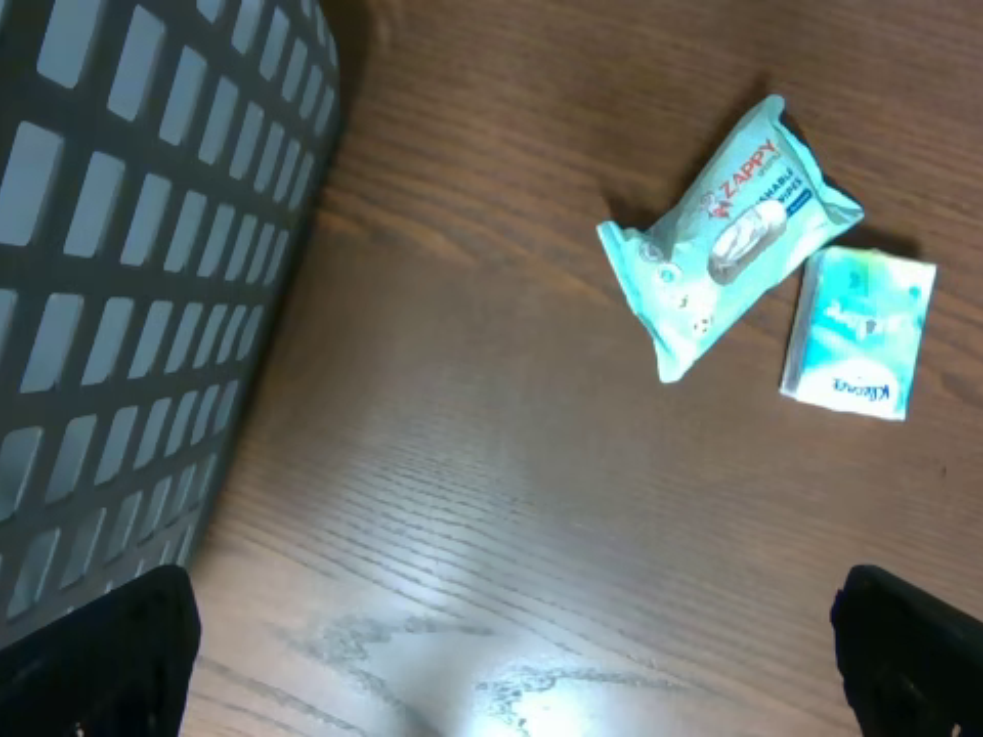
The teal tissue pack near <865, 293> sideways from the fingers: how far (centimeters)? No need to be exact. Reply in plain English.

Seen from the wrist camera, the teal tissue pack near <865, 293> is offset from the fingertips by 16 centimeters right.

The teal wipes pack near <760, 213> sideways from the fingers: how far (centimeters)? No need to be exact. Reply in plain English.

Seen from the wrist camera, the teal wipes pack near <760, 213> is offset from the fingertips by 11 centimeters right.

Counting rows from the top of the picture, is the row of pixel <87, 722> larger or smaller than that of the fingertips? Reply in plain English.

The row number is larger for pixel <87, 722>.

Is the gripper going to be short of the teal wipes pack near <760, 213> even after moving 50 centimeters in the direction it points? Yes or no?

no

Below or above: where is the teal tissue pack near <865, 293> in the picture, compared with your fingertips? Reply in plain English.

The teal tissue pack near <865, 293> appears above the fingertips in the picture.

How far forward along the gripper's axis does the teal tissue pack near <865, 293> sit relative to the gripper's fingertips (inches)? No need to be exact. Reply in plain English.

Looking down the gripper's axis, the fingertips are behind the teal tissue pack near <865, 293> by 9 inches.

